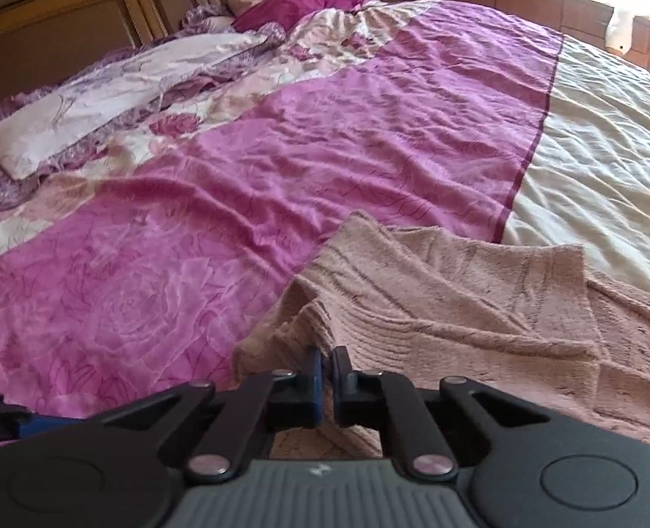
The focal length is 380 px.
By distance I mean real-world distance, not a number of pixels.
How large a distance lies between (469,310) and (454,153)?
0.27 metres

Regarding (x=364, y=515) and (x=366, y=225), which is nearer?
(x=364, y=515)

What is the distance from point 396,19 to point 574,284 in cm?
97.1

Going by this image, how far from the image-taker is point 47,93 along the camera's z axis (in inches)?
27.32

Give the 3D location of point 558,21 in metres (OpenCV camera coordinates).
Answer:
(1.244, -1.281, 1.443)

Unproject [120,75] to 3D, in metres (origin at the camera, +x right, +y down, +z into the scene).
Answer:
(-0.414, -0.380, 0.627)

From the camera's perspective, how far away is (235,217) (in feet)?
1.13

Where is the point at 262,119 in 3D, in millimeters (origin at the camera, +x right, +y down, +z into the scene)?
(-97, -225, 560)

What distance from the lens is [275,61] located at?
787 millimetres

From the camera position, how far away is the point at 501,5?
62.62 inches

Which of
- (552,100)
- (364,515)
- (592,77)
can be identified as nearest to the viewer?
(364,515)

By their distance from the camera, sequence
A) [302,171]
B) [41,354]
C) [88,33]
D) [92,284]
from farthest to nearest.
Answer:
[88,33], [302,171], [92,284], [41,354]

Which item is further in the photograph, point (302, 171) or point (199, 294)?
point (302, 171)

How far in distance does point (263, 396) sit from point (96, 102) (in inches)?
27.86

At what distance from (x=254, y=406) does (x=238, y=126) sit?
0.53 metres

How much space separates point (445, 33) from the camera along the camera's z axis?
83.5cm

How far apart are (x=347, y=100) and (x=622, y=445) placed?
621 mm

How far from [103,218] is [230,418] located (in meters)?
0.39

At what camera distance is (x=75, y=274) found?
30.6 cm

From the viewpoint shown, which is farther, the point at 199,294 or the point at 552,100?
the point at 552,100

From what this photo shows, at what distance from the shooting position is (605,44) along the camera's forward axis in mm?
1287

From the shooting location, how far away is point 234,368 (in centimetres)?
20.5

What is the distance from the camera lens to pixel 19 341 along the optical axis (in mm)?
234
